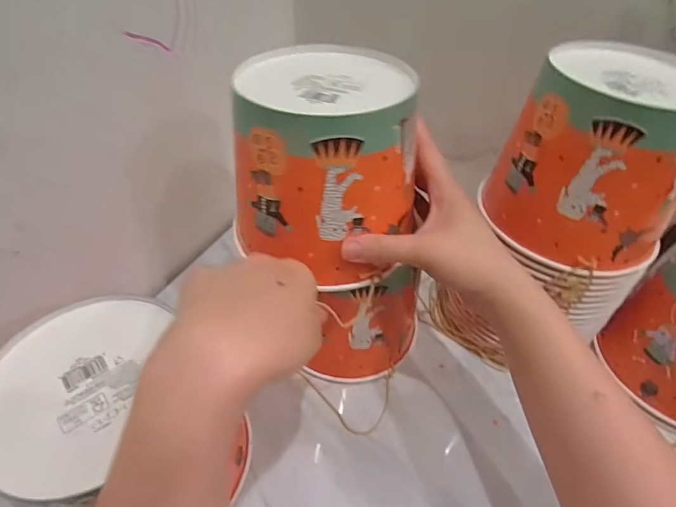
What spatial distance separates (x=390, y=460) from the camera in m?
0.381

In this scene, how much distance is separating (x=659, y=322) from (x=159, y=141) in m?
0.502

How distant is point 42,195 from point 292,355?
26.2 cm

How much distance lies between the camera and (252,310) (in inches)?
8.34

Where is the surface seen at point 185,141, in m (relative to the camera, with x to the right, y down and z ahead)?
(-0.161, -0.118, 0.459)

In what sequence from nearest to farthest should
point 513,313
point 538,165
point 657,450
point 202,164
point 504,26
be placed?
point 657,450 → point 513,313 → point 538,165 → point 202,164 → point 504,26

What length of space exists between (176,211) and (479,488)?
0.404m

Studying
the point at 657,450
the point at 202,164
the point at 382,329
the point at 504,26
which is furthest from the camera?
the point at 504,26

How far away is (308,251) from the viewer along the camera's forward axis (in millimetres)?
317

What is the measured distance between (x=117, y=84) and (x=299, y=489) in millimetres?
375

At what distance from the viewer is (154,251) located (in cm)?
47.6

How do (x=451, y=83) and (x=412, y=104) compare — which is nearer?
(x=412, y=104)

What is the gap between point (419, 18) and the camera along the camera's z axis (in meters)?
0.851

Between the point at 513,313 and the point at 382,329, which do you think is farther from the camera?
the point at 382,329

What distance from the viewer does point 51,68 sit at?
32.0 cm

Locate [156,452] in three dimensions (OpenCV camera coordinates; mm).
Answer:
(-82, 89, 196)

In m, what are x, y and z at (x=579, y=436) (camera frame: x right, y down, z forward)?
(0.144, 0.109, 0.260)

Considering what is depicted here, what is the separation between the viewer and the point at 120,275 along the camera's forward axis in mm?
445

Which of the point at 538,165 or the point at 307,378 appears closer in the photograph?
the point at 538,165

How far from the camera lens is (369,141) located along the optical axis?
0.900ft

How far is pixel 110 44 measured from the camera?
35.5 cm

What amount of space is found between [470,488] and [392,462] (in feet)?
0.220

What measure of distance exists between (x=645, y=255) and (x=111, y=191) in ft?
1.548
